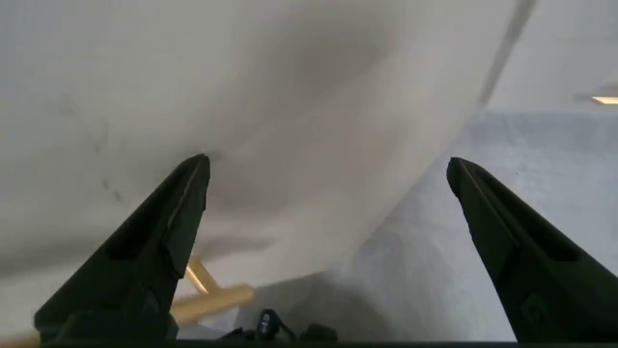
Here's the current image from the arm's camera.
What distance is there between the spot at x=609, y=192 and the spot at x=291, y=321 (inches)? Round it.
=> 27 in
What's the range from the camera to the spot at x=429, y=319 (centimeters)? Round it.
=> 64 cm
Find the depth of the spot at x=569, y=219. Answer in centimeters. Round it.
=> 59 cm
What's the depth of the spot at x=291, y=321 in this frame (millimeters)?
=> 742 mm
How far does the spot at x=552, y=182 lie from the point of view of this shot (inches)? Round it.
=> 24 in
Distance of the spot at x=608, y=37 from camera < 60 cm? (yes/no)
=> yes
